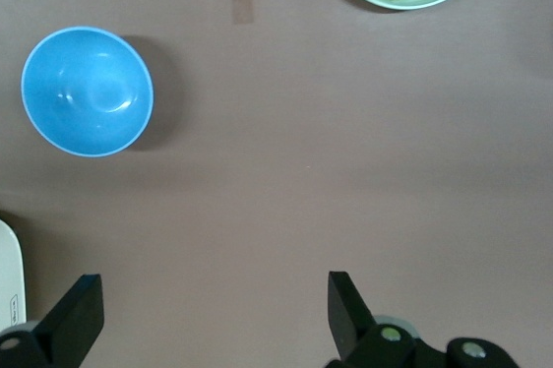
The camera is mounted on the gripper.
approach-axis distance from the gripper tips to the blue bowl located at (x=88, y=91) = 11 in
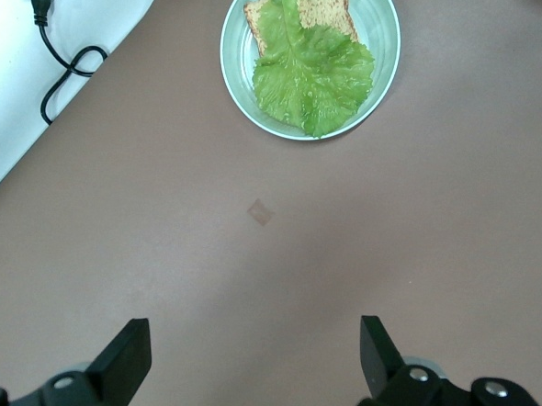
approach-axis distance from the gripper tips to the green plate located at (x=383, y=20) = 9 in
